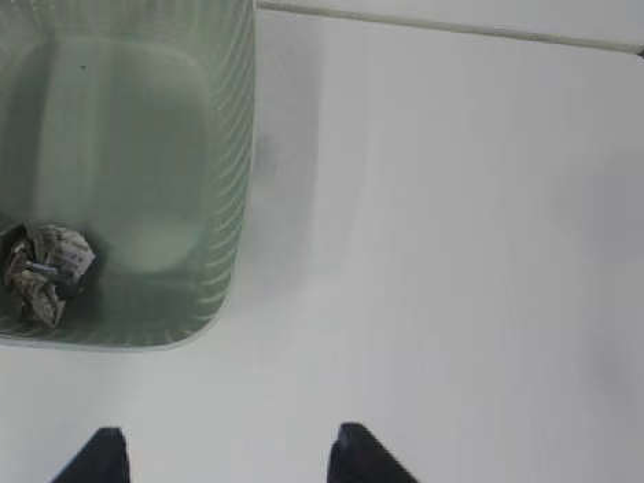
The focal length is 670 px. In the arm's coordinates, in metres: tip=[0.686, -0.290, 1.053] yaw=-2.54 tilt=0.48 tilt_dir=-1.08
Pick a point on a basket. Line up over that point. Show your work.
Basket: at (231, 165)
Where the gripper would land: (191, 371)
Gap right in the picture ~ 0.023 m
Gap up in the picture ~ 0.113 m
Picture right, in the arm's axes = (cos(yaw), sin(yaw)) = (cos(-2.54), sin(-2.54)) = (-0.824, -0.566)
Picture up, in the arm's axes = (-sin(yaw), cos(yaw)) = (0.566, -0.824)
Move = gap right * picture right + gap up * picture up = 0.023 * (-0.824, -0.566) + 0.113 * (0.566, -0.824) = (0.045, -0.106) m
New position = tip + move = (0.686, -0.290) + (0.045, -0.106) = (0.731, -0.396) m
Distance to move = sqrt(0.045**2 + (-0.106)**2) = 0.115 m
Already lined up (within 0.02 m)? 0.115 >= 0.02, so no
